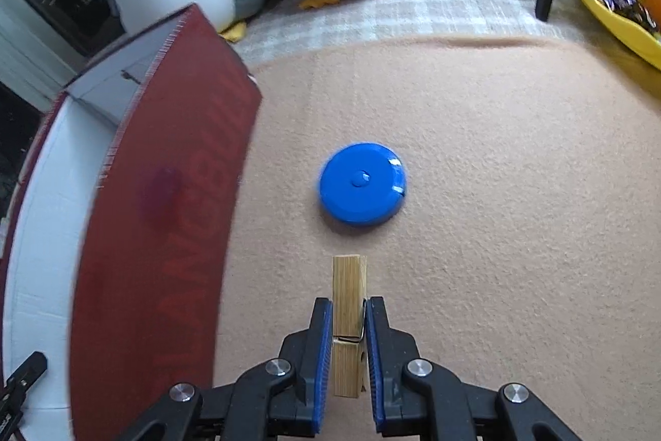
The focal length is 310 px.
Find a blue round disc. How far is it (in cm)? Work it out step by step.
Location: (362, 186)
Edges: (319, 184), (405, 184)
Size in pixels = 405 - 319 = 86 px
Actual size ≈ 4.9 cm
Distance = focal length * actual size / size in pixels = 310 * 4.9 / 86 = 17.7 cm
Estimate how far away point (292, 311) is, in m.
0.17
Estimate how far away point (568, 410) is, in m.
0.12
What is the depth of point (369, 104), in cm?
20.6
